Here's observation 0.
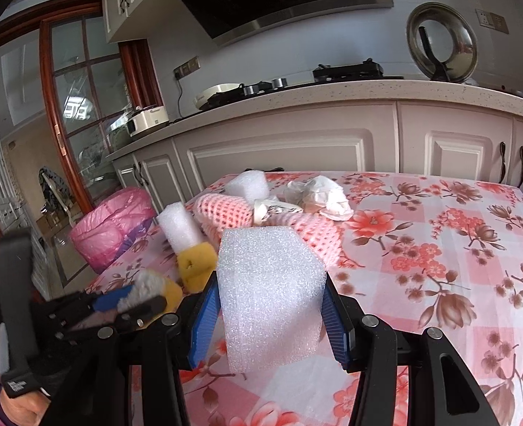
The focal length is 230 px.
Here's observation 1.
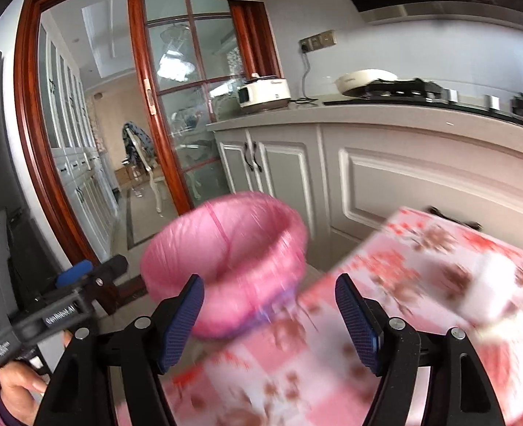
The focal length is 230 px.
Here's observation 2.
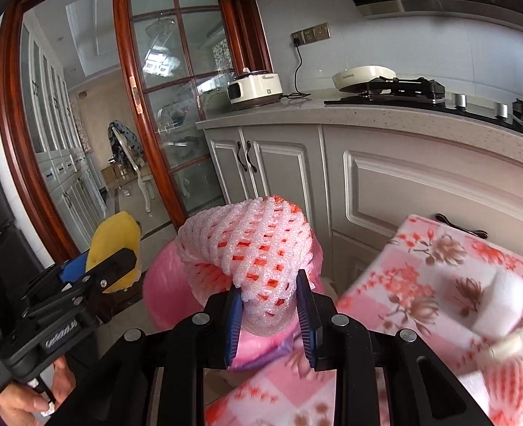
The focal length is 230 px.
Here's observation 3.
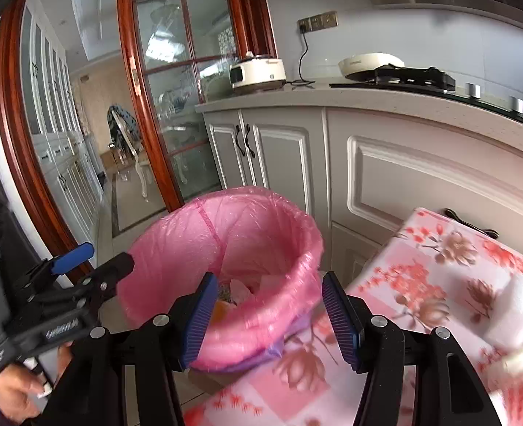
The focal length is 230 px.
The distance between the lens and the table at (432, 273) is 9 inches.
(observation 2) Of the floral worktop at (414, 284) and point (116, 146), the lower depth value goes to the floral worktop at (414, 284).
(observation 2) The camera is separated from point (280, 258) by 5 inches.
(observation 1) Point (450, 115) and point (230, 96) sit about 53 inches from each other.
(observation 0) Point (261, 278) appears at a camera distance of 4 inches.
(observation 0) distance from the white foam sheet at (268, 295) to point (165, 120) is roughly 60 inches
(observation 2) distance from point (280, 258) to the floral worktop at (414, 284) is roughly 10 inches
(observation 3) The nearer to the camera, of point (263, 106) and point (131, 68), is point (263, 106).
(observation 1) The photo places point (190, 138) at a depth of 51 inches.
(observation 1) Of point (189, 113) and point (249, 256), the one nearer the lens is point (249, 256).
